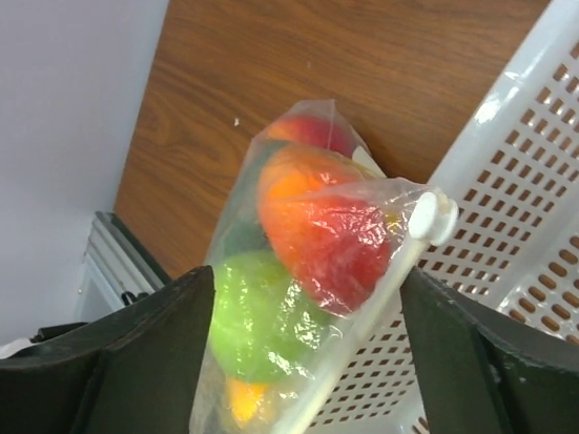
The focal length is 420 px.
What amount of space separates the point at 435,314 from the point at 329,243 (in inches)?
3.10

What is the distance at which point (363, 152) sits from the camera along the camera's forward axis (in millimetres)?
304

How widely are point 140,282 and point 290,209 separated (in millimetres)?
443

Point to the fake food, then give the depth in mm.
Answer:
(328, 229), 181 mm

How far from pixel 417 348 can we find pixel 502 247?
4.58 inches

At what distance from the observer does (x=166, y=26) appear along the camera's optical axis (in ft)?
1.865

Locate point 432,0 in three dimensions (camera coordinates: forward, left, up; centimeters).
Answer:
(30.4, -10.7, 16.2)

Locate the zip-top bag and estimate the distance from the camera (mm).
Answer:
(241, 241), 248 mm

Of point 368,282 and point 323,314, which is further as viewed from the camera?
point 323,314

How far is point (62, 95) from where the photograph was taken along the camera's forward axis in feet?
1.878

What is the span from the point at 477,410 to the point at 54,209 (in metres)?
0.685

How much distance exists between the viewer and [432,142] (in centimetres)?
29.9

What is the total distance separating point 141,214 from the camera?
0.595m

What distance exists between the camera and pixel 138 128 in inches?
24.07

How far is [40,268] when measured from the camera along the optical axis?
0.669 meters

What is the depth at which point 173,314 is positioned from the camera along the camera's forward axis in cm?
10.6

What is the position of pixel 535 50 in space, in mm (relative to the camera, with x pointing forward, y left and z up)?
(159, -98, 66)

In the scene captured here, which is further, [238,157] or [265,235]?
[238,157]

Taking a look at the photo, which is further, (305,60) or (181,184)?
(181,184)
